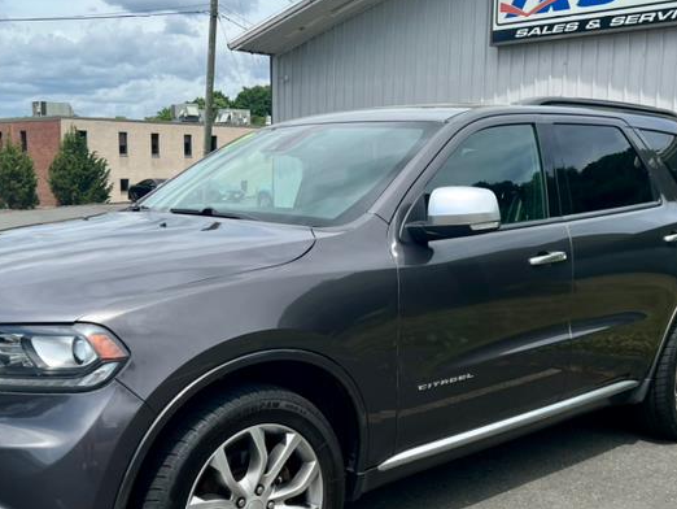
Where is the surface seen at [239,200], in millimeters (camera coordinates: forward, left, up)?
(4003, 459, 247)

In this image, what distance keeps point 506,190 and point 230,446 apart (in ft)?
5.94

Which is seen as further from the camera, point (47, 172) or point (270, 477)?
point (47, 172)

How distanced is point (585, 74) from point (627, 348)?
34.5 feet

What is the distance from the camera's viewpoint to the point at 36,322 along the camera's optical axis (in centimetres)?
252

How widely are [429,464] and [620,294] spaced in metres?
1.43

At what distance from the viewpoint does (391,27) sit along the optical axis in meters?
16.7

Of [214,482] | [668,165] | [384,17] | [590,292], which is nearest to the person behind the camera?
[214,482]

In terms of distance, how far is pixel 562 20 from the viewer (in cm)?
1399

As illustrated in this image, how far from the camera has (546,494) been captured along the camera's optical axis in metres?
4.03

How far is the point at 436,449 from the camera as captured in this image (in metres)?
3.44

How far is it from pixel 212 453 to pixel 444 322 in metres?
1.12

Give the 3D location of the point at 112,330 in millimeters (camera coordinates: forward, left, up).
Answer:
(2533, 670, -225)

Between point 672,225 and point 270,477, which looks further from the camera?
point 672,225

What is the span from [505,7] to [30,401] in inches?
542

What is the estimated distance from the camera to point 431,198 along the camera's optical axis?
332 cm

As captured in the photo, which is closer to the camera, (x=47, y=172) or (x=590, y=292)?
(x=590, y=292)

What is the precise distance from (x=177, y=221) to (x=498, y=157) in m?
1.45

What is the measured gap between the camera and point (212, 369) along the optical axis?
8.76 ft

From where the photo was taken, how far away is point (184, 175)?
4723 millimetres

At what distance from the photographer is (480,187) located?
3.71 meters

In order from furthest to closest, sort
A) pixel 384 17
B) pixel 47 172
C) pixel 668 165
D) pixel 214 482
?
pixel 47 172 → pixel 384 17 → pixel 668 165 → pixel 214 482

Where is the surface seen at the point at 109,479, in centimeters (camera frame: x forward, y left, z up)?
(246, 67, -65)
